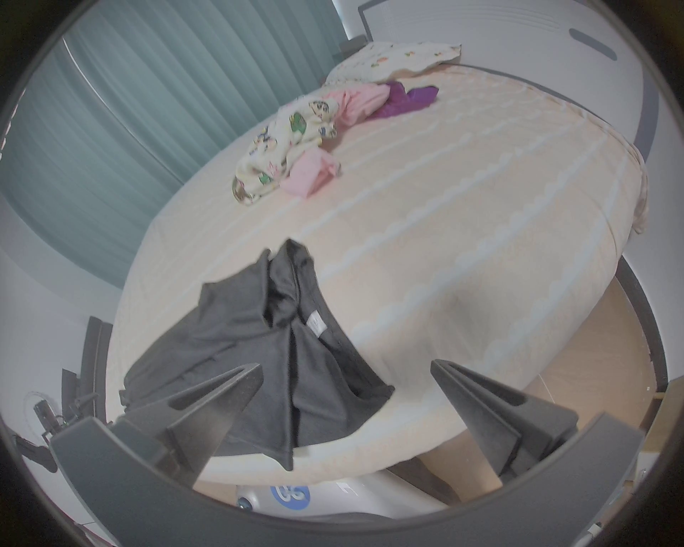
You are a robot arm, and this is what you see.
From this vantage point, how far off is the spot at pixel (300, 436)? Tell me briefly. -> Estimated at 0.125 metres.
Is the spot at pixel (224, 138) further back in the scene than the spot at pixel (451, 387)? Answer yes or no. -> yes
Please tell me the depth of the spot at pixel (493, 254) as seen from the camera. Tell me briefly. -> Roughly 0.144 metres.
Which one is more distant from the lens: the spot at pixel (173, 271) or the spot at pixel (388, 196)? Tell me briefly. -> The spot at pixel (173, 271) sits farther back.
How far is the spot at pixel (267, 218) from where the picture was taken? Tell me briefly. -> Around 0.293 metres.
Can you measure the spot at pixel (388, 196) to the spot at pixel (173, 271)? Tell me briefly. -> 0.507 metres or so.
